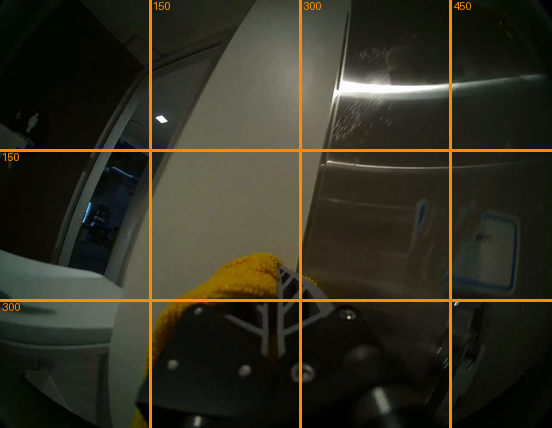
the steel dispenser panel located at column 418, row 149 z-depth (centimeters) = 16.3
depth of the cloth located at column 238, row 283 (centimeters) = 8.3
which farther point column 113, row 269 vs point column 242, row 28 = point column 113, row 269
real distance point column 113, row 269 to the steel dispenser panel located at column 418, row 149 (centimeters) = 415.2
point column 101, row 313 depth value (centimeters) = 38.4
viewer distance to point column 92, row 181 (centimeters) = 129.5
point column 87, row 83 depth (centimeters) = 108.9
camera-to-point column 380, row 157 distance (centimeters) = 17.5
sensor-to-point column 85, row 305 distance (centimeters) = 38.6
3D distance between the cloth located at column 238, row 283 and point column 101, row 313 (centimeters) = 49.8
